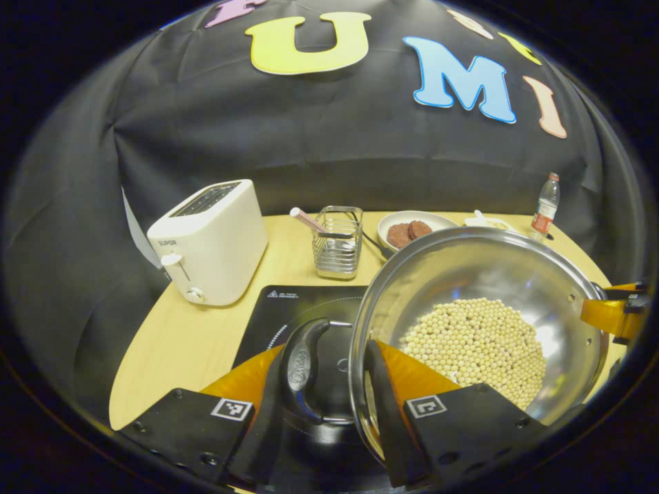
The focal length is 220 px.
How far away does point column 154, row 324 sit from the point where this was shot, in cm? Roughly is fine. 30 centimetres.
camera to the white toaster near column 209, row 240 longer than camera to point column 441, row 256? Yes.
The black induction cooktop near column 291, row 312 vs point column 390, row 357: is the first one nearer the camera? No.
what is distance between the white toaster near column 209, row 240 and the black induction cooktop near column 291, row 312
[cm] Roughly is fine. 16 centimetres.
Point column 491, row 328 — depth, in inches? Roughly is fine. 7 inches.
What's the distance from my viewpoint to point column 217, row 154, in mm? 505 millimetres.
